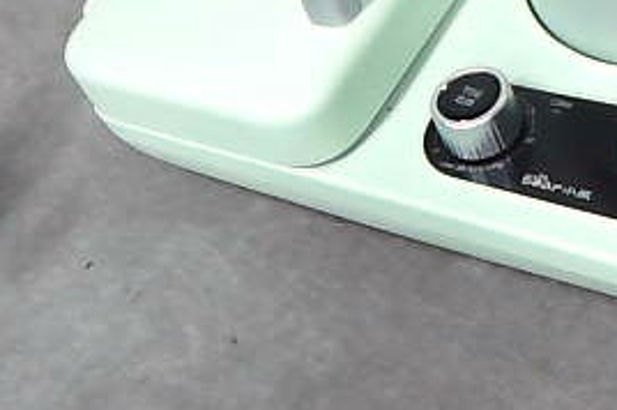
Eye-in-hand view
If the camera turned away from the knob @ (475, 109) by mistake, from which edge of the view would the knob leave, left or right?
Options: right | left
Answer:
right
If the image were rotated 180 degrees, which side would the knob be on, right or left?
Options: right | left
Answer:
left
